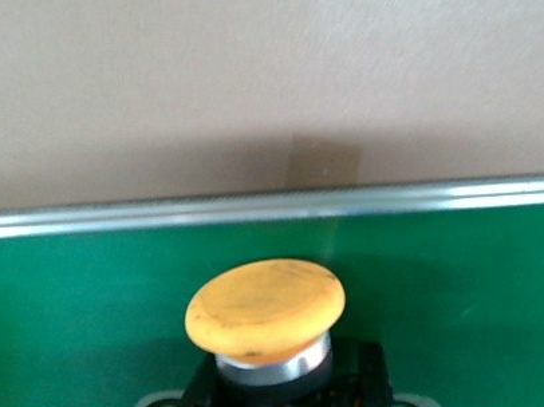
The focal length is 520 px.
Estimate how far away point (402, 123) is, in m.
0.21
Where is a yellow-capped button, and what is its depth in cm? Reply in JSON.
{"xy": [260, 312], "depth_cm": 13.0}
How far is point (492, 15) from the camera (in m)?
0.20
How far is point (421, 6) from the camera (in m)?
0.20
